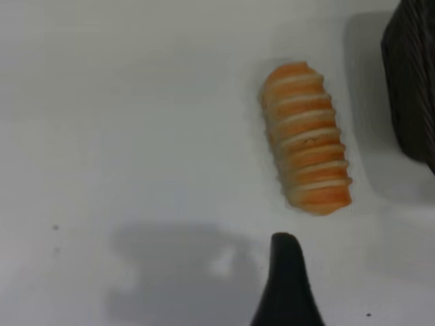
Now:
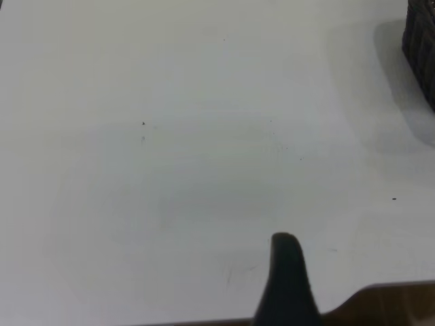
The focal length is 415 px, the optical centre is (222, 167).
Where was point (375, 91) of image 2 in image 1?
[364, 160]
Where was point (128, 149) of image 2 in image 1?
[24, 269]
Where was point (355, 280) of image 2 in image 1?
out of view
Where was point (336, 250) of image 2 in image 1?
out of view
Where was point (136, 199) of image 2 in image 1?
out of view
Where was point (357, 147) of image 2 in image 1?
[339, 252]
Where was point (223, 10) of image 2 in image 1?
[155, 16]
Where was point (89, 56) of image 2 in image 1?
out of view
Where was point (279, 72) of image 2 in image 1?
[236, 129]
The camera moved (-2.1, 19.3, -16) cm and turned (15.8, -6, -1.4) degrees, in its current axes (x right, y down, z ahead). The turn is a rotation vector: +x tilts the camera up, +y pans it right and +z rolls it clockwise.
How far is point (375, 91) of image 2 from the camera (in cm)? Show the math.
Same point in image 1: (364, 160)
Lens distortion: small
Without the rotation = (364, 160) rotated by (-15.8, 6, 1.4) degrees = (420, 284)
Parallax in y = 284 − 91 = 193 px
Pixels from centre = 284 − 167 = 117 px
Depth = (focal length × move down − pixels from centre × move ahead) / parallax = (415 × 19.3 − 117 × (-16)) / 193 = (8009.5 − (-1872)) / 193 = 9881.5 / 193 = 51.2 cm
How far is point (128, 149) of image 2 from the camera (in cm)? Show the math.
Same point in image 1: (24, 269)
Lens distortion: small
Without the rotation = (24, 269) rotated by (-15.8, 6, 1.4) degrees = (53, 390)
Parallax in y = 390 − 149 = 241 px
Pixels from centre = 390 − 167 = 223 px
Depth = (focal length × move down − pixels from centre × move ahead) / parallax = (415 × 19.3 − 223 × (-16)) / 241 = (8009.5 − (-3568)) / 241 = 11577.5 / 241 = 48.0 cm
